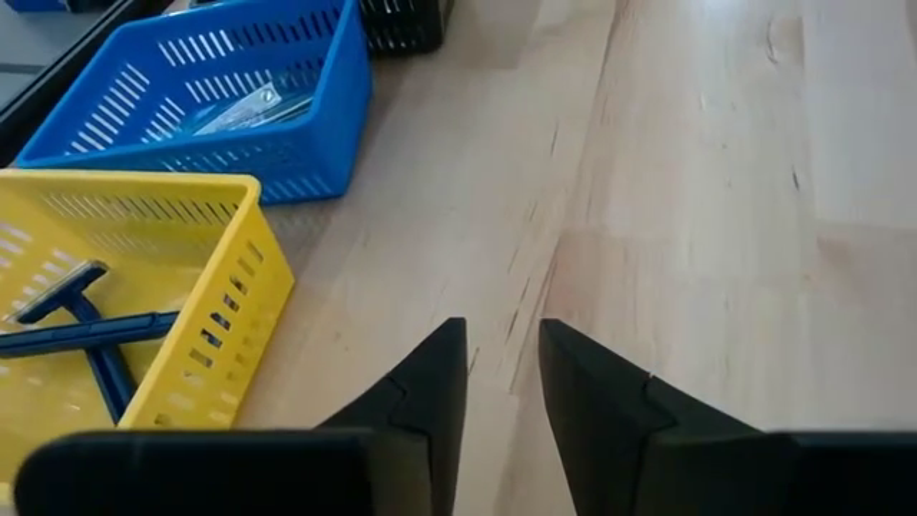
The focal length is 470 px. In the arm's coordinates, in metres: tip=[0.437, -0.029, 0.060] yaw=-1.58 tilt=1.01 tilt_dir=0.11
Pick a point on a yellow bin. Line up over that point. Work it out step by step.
Yellow bin: at (174, 227)
Going straight down, the gripper lands at: (525, 426)
Error right in the image: about -0.146 m
Error up in the image: about 0.084 m
Image right, in the arm's axes = (cos(yaw), sin(yaw)) = (cos(-1.58), sin(-1.58)) = (-0.009, -1.000)
Image up, in the arm's axes = (-sin(yaw), cos(yaw)) = (1.000, -0.009)
Move = error right * image right + error up * image up = -0.146 * (-0.009, -1.000) + 0.084 * (1.000, -0.009) = (0.085, 0.145) m
New position = tip + move = (0.437, -0.029) + (0.085, 0.145) = (0.522, 0.116) m
Distance to move = sqrt(0.085^2 + 0.145^2) = 0.168 m
Already lined up (within 0.02 m)? 0.168 >= 0.02, so no
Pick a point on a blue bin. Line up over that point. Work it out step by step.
Blue bin: at (179, 63)
Going straight down, the gripper lands at: (525, 426)
Error right in the image: about -0.191 m
Error up in the image: about 0.215 m
Image right, in the arm's axes = (cos(yaw), sin(yaw)) = (cos(-1.58), sin(-1.58)) = (-0.009, -1.000)
Image up, in the arm's axes = (-sin(yaw), cos(yaw)) = (1.000, -0.009)
Move = error right * image right + error up * image up = -0.191 * (-0.009, -1.000) + 0.215 * (1.000, -0.009) = (0.217, 0.189) m
New position = tip + move = (0.437, -0.029) + (0.217, 0.189) = (0.654, 0.160) m
Distance to move = sqrt(0.217^2 + 0.189^2) = 0.288 m
Already lined up (within 0.02 m)? 0.288 >= 0.02, so no
